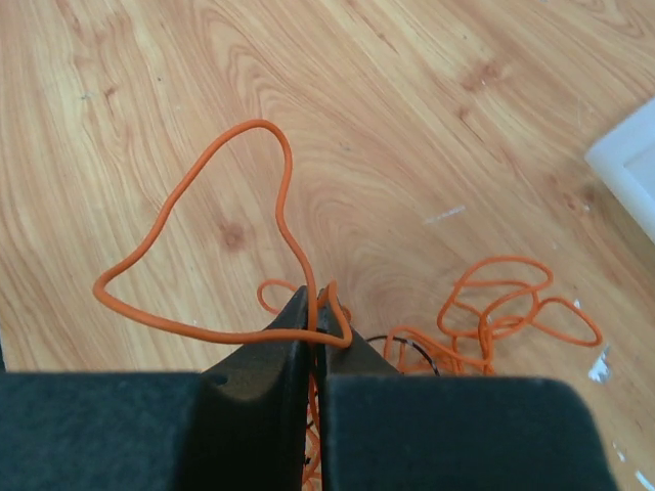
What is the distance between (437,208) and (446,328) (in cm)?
6.1

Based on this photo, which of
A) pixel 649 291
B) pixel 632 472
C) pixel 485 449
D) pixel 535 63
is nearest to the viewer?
pixel 485 449

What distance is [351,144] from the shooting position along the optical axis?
237 mm

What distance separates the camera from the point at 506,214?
21.3 centimetres

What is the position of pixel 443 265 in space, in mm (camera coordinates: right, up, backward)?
(54, -9, -204)

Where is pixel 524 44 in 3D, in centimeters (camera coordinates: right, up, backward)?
(11.9, 12.1, -26.0)

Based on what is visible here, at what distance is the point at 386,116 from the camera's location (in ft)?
0.801

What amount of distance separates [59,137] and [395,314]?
214 millimetres

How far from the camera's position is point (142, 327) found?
201 millimetres

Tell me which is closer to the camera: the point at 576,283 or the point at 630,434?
the point at 630,434

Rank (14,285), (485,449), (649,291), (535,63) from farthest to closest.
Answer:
(535,63) > (14,285) > (649,291) > (485,449)

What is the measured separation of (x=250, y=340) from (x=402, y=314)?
0.355ft

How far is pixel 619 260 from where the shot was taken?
0.199m

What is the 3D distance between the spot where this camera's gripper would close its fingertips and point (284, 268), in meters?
0.063

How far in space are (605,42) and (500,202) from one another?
13.4cm

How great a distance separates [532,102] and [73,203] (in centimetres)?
25.5

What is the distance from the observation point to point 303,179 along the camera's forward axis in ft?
0.754

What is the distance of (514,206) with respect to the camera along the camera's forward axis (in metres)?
0.215

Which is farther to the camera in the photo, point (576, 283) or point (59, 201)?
point (59, 201)

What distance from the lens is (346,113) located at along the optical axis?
24.7 cm

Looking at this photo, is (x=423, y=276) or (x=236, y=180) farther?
(x=236, y=180)

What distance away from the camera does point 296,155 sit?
236 millimetres

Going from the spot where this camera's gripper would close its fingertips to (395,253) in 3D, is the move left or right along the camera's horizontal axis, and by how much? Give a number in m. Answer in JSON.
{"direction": "right", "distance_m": 0.036}

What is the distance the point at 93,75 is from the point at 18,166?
72 millimetres

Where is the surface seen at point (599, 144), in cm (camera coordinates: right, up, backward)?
(11.8, 4.4, -18.7)

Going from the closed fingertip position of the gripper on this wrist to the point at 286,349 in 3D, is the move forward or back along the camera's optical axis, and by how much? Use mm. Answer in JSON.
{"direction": "back", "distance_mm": 56}

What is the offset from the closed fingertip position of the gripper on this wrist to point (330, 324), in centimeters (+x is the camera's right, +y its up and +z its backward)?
(0.4, -0.1, 3.9)
